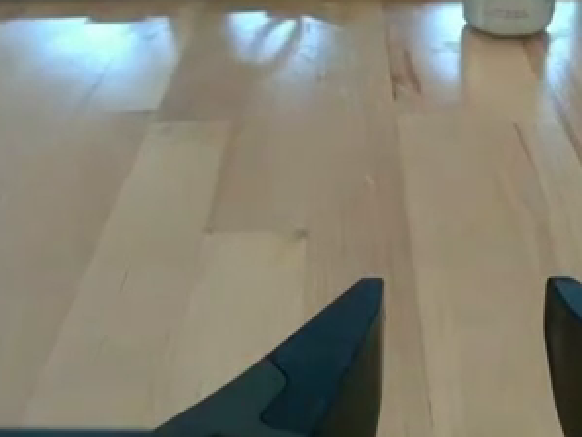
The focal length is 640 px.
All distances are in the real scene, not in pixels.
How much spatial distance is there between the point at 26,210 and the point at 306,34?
22.6 cm

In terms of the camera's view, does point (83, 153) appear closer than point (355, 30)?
Yes

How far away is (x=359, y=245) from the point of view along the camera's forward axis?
0.285 m

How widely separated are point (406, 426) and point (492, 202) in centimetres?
12.7

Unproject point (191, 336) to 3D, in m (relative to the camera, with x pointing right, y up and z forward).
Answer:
(-0.037, -0.045, 0.258)

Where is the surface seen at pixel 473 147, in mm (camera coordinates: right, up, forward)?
(99, 38, 333)

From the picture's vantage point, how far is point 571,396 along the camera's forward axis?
8.7 cm

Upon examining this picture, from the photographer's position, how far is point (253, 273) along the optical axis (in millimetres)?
280

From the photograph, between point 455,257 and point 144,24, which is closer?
point 455,257

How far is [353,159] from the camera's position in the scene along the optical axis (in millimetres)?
336

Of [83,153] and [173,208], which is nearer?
[173,208]

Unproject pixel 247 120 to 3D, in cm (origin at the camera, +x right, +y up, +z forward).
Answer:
(-2.3, 5.7, 37.5)

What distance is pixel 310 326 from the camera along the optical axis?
86 millimetres

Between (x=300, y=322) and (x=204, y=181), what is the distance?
109mm

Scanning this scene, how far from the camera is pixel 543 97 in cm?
36.7

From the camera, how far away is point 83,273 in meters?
0.293

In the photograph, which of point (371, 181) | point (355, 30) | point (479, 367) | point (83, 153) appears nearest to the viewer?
point (479, 367)

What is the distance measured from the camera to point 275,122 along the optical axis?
1.214 feet

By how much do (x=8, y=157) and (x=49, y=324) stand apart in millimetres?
134

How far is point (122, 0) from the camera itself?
20.88 inches

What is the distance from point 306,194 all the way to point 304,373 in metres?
0.248

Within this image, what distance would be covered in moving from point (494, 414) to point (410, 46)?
11.33 inches

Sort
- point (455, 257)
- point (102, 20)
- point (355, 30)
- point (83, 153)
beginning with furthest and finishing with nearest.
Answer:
point (102, 20) > point (355, 30) > point (83, 153) > point (455, 257)
